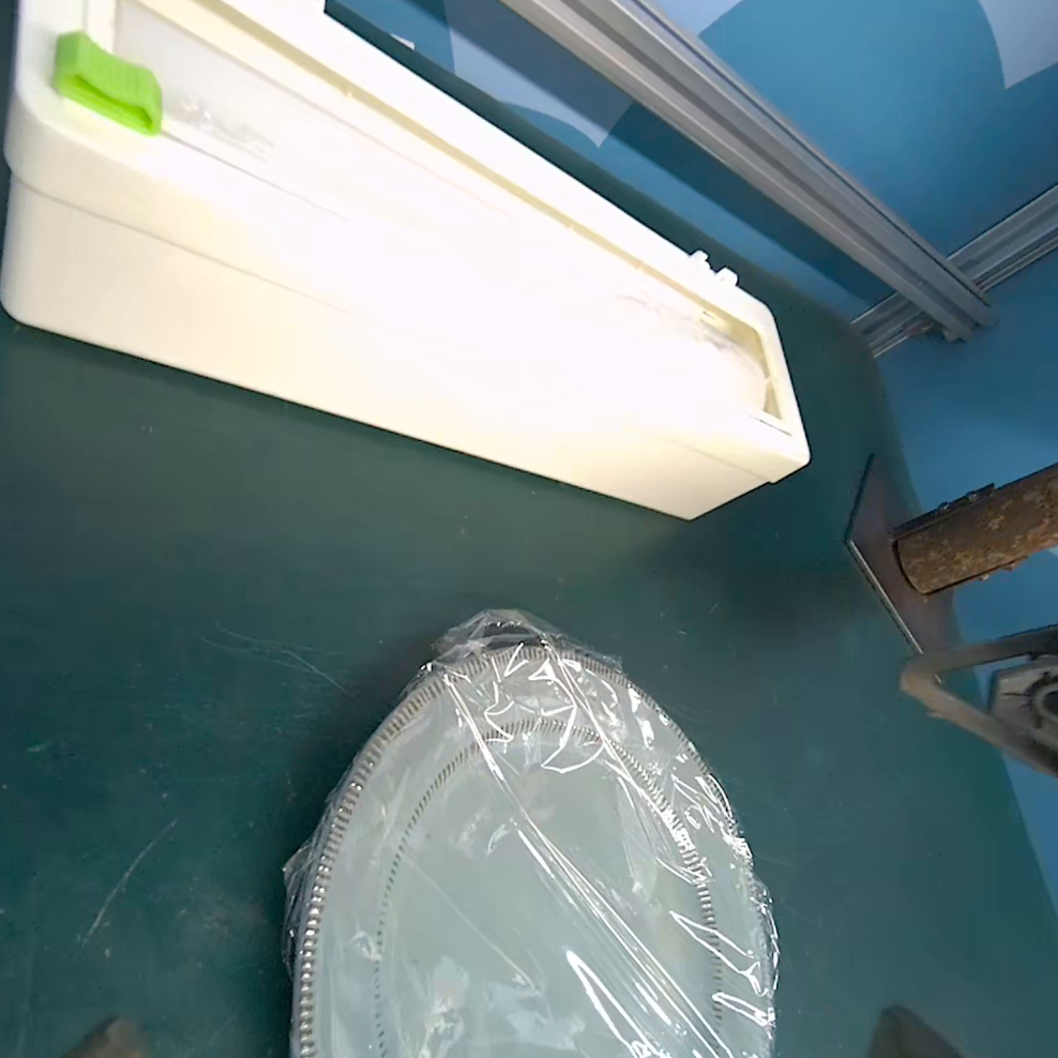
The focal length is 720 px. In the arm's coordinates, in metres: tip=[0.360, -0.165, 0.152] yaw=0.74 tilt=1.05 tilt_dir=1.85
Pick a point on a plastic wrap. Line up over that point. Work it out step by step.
Plastic wrap: at (539, 877)
Where the gripper would land: (192, 973)
Gap right in the image ≈ 0.118 m
Gap up in the image ≈ 0.028 m
Image right, in the arm's axes = (cos(yaw), sin(yaw)) = (cos(0.74), sin(0.74)) = (0.738, 0.674)
Image up, in the arm's axes = (-sin(yaw), cos(yaw)) = (-0.674, 0.738)
Move = gap right × image right + gap up × image up = 0.118 × (0.738, 0.674) + 0.028 × (-0.674, 0.738) = (0.068, 0.100) m
Goal = tip + move = (0.360, -0.165) + (0.068, 0.100) = (0.428, -0.065) m
Length of the move = √(0.068² + 0.100²) = 0.121 m
Lined up to begin with (within 0.02 m)? 0.121 ≥ 0.02, so no
